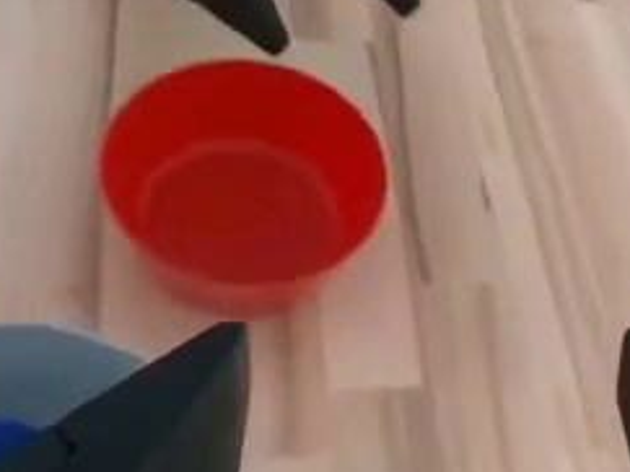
For my lab report, what is the width of the red bowl near 242,154? Reply in plain English. It measures about 11 centimeters.
